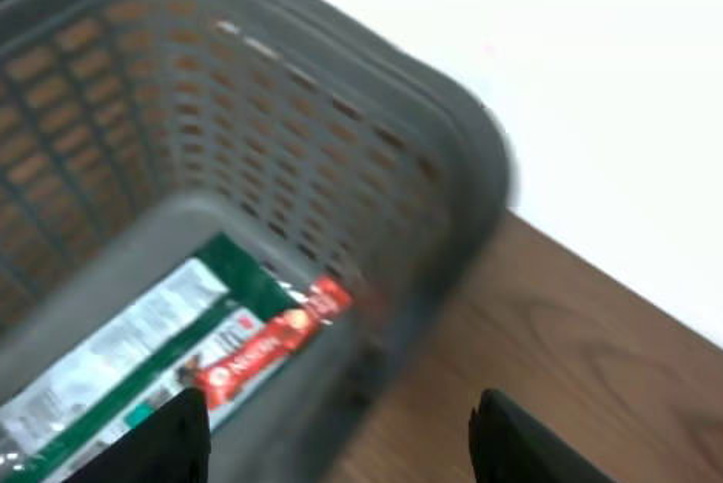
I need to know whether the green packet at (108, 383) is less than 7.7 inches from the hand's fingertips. no
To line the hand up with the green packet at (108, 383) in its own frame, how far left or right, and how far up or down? left: 7.2 inches, down: 8.2 inches
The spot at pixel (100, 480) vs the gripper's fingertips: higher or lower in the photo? lower
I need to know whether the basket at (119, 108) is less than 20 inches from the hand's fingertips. yes
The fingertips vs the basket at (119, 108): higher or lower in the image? lower
